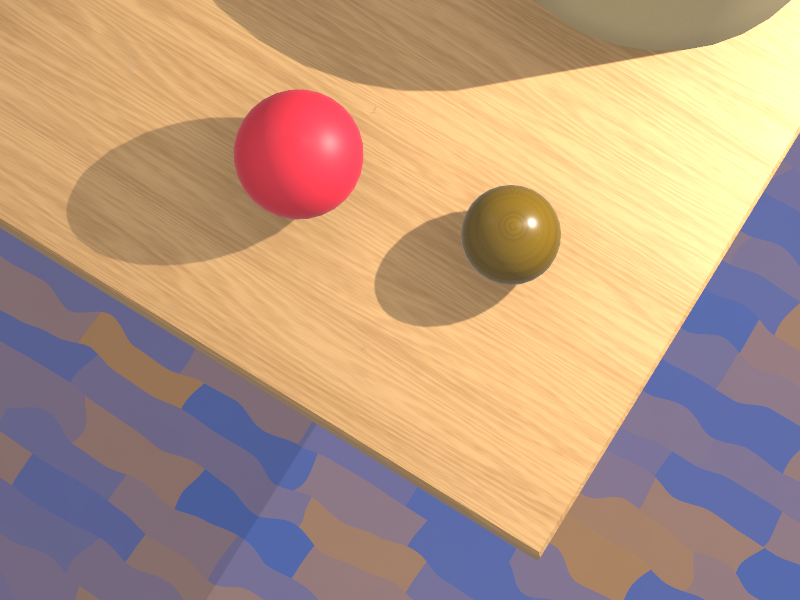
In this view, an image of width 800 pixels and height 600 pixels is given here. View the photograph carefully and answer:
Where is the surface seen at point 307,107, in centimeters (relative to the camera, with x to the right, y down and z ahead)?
(-4.7, -9.7, 138.3)

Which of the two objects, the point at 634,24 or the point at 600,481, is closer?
the point at 634,24

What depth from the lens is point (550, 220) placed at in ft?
4.58

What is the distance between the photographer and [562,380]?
1425 millimetres

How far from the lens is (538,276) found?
4.624 ft

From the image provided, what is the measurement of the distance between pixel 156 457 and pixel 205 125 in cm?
80.1

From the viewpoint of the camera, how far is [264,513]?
2202mm

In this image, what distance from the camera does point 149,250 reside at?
1.43 metres

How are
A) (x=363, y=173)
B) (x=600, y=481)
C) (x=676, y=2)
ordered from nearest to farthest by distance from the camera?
(x=676, y=2) < (x=363, y=173) < (x=600, y=481)

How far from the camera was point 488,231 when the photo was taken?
1.39 metres

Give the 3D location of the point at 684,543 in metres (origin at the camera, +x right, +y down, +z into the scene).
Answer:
(0.228, 0.195, 2.203)

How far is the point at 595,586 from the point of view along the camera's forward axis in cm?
219.7

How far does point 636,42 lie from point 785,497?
0.84 m

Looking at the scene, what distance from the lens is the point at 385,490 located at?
7.239 feet

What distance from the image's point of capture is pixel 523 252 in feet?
4.55

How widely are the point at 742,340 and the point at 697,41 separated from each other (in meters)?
0.82

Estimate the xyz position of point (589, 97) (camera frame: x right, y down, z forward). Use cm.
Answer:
(10.0, -10.7, 144.8)

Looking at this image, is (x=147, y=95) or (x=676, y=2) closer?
(x=676, y=2)

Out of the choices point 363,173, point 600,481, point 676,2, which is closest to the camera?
point 676,2

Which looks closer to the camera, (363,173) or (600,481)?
(363,173)

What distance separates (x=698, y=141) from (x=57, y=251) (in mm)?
341

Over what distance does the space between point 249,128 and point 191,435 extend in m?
0.85

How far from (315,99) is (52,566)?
894 mm
